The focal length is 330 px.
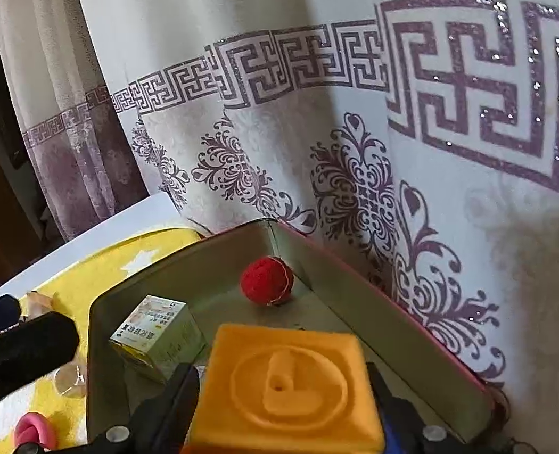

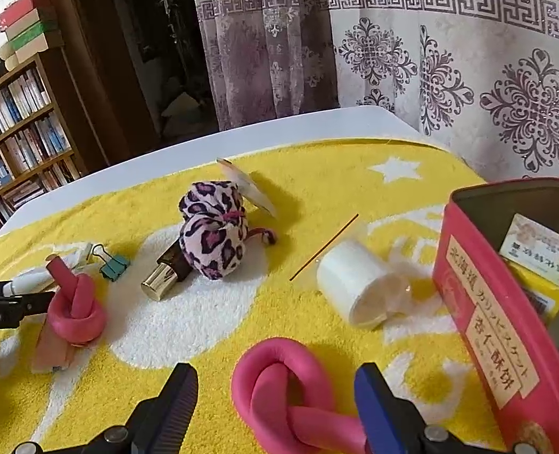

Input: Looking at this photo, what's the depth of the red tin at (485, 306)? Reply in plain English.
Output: The camera sees the red tin at (485, 306) at a depth of 128 mm.
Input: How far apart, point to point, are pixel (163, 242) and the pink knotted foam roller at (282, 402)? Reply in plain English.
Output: Measured point to point, pixel (163, 242) and the pink knotted foam roller at (282, 402) are 194 mm apart.
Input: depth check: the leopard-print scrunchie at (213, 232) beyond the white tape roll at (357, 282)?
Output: yep
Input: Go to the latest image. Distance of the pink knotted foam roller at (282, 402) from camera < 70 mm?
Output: nope
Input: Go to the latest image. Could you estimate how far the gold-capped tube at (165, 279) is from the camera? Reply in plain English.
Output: The estimated depth of the gold-capped tube at (165, 279) from the camera is 225 mm.
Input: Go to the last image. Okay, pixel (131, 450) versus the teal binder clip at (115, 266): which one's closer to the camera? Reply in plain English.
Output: When pixel (131, 450) and the teal binder clip at (115, 266) are compared by distance to the camera, the closer is pixel (131, 450).
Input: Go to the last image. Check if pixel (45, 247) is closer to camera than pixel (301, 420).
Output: nope
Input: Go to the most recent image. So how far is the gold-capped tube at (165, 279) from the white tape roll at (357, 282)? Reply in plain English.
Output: A string stretched from the gold-capped tube at (165, 279) to the white tape roll at (357, 282) would measure 139 mm.
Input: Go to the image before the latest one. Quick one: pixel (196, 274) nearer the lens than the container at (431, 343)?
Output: nope
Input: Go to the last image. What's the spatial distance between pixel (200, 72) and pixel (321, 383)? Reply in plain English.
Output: Pixel (321, 383) lies at a distance from pixel (200, 72) of about 3935 mm.
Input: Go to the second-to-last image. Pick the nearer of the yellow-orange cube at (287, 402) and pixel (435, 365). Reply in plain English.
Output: Looking at the yellow-orange cube at (287, 402) and pixel (435, 365), the camera sits closer to the yellow-orange cube at (287, 402).
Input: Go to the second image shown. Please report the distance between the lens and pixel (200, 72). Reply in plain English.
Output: As far as I can tell, pixel (200, 72) is 3445 mm from the camera.
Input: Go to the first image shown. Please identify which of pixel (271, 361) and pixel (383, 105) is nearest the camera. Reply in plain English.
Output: Measured from the camera, the closer of pixel (271, 361) and pixel (383, 105) is pixel (271, 361).
